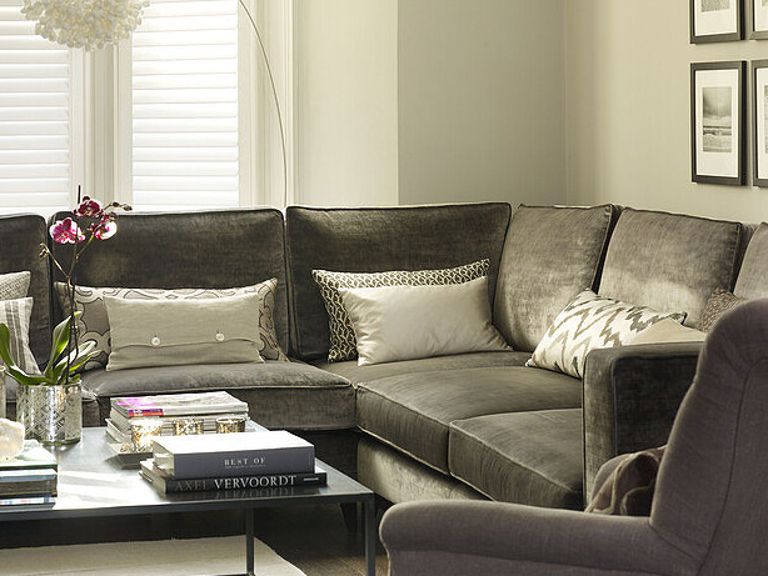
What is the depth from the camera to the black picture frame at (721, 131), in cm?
446.1
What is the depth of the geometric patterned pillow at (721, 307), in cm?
366.6
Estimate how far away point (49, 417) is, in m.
3.430
